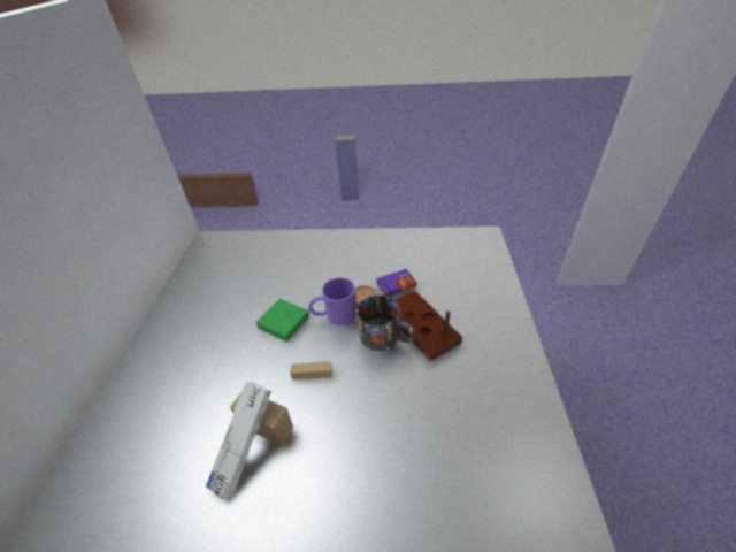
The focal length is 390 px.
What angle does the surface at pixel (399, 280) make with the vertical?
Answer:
89°
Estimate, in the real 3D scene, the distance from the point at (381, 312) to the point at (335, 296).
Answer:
12 centimetres
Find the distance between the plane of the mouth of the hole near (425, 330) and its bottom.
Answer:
1 centimetre
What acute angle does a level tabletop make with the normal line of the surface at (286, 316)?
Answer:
90°
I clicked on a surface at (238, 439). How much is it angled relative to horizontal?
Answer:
34°
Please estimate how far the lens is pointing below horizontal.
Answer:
42°
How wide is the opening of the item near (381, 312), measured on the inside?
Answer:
8 centimetres
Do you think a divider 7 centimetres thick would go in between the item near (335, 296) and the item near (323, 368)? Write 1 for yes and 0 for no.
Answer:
1
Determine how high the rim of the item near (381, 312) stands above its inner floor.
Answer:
7 centimetres
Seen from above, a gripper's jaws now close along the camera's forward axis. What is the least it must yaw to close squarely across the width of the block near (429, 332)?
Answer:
59°
